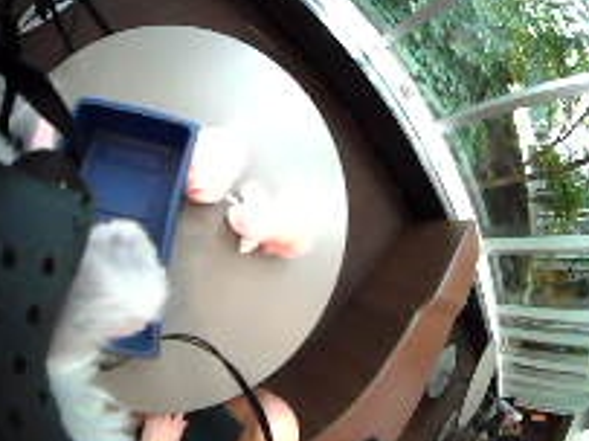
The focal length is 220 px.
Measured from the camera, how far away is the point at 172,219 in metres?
0.320

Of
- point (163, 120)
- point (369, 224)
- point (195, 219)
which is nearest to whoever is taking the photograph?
point (163, 120)

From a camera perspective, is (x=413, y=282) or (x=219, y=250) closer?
(x=219, y=250)

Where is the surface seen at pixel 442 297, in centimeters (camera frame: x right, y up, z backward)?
(66.4, -35.1, -82.6)

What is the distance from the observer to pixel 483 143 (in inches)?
42.45

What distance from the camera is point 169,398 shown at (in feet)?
1.149

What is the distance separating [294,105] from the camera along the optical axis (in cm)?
55.0

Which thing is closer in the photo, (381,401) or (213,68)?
(213,68)

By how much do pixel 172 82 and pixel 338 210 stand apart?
52.2 cm

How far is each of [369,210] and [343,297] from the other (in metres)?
0.555

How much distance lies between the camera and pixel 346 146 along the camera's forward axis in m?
1.298

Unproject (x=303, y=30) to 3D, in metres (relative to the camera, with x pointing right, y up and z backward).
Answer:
(0.031, 1.160, -1.063)

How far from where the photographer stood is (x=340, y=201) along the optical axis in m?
0.589

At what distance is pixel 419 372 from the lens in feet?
2.598

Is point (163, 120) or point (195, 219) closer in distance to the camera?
point (163, 120)

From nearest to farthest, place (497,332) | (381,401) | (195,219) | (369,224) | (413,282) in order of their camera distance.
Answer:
(195,219) < (381,401) < (413,282) < (369,224) < (497,332)

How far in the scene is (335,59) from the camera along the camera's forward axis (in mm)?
1088

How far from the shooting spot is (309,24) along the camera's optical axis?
3.261 ft

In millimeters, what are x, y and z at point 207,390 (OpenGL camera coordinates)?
(-201, -376, -391)

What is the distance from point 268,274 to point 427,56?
148.9 centimetres

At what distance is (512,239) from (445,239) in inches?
38.28

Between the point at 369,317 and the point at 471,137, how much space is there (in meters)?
1.320

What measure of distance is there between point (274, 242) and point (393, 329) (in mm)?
725
